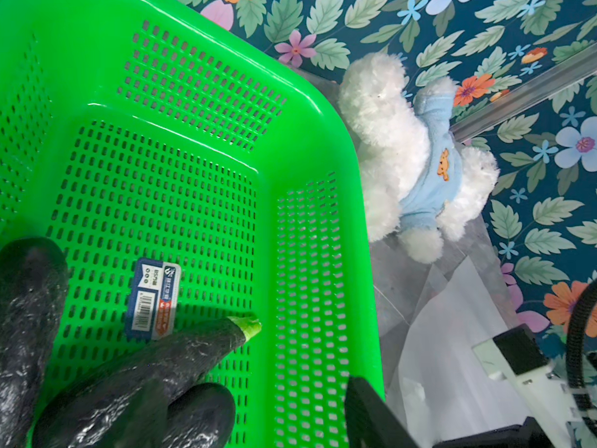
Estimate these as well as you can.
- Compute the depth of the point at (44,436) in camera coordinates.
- Approx. 16 cm.
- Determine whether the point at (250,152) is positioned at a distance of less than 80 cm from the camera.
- Yes.
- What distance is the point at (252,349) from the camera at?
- Approx. 28 cm.
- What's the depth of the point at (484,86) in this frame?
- Approx. 64 cm.
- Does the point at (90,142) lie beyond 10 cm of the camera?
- Yes.
